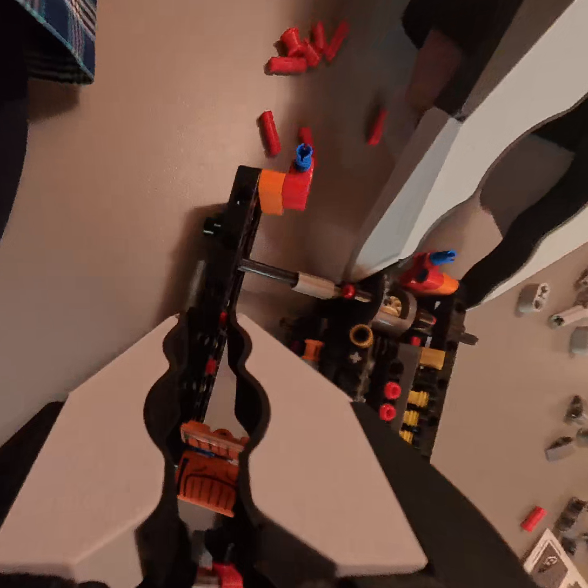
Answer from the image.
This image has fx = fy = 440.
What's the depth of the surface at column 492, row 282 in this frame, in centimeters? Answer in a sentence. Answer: Seen from the camera, the surface at column 492, row 282 lies at a depth of 19.3 cm.
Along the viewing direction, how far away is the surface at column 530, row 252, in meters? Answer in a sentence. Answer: The camera sees the surface at column 530, row 252 at a depth of 0.186 m.
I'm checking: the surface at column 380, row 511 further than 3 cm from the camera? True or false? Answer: true
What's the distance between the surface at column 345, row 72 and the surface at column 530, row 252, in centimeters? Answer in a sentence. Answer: From the surface at column 345, row 72 to the surface at column 530, row 252 it is 10.4 cm.
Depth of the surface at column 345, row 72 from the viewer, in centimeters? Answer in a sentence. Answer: In camera coordinates, the surface at column 345, row 72 has a depth of 20.7 cm.
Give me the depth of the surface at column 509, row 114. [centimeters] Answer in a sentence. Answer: From the viewpoint of this photo, the surface at column 509, row 114 is 14.7 cm away.
